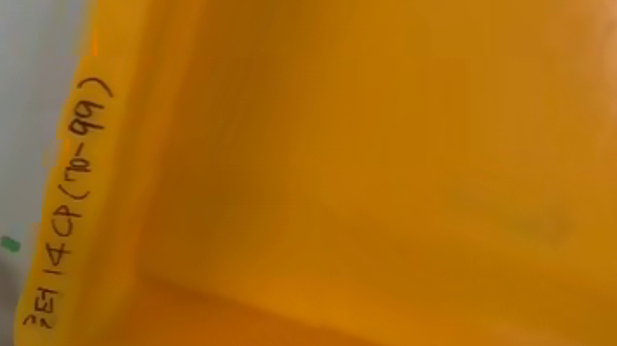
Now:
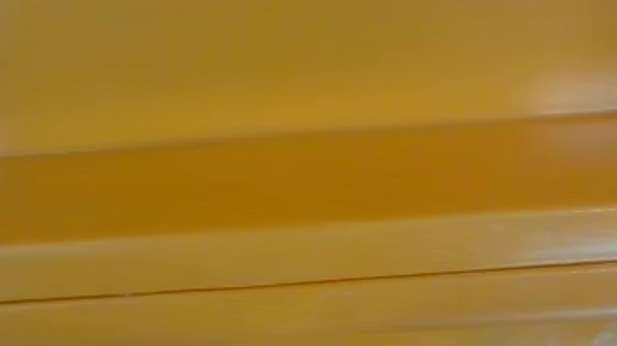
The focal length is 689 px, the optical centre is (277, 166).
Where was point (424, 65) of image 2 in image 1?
out of view
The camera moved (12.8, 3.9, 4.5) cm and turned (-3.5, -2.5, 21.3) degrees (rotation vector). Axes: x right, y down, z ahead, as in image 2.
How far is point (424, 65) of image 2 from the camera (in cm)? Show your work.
Same point in image 1: out of view, so can't triangulate
Depth ≈ 21.5 cm
